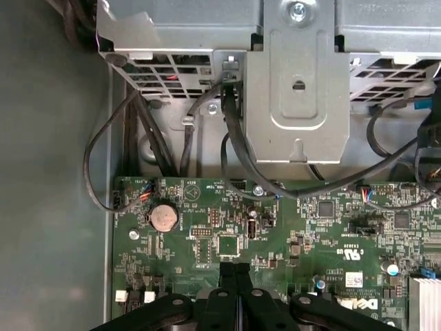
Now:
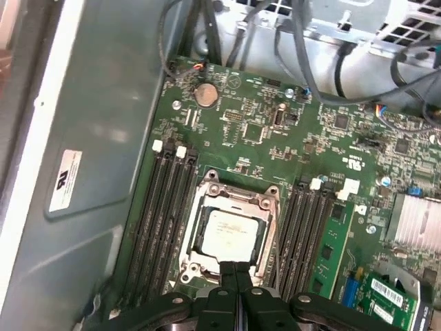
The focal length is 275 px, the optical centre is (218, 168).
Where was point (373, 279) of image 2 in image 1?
out of view
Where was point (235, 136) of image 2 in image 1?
[208, 255]
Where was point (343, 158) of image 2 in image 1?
[337, 250]
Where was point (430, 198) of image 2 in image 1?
out of view
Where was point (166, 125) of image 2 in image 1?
[128, 260]
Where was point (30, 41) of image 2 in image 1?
out of view
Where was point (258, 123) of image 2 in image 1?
[231, 233]
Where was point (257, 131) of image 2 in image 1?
[232, 243]
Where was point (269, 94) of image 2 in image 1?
[236, 197]
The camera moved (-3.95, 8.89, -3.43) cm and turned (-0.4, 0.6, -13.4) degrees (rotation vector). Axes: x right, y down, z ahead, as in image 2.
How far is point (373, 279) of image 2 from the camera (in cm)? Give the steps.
In image 1: out of view, so can't triangulate
Depth by eye ≈ 21.1 cm
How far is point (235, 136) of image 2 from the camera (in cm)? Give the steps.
In image 1: (208, 255)
Lens distortion: small
Corrected for the turn = (208, 255) rotated by (0.4, -0.6, 13.4) degrees = (186, 248)
Disparity in y = 248 − 136 = 112 px
Pixels from centre = 248 − 168 = 80 px
Depth = (focal length × move down − pixels from centre × move ahead) / disparity = (275 × 8.89 − 80 × (-3.43)) / 112 = (2444.75 − (-274.4)) / 112 = 2719.15 / 112 = 24.3 cm
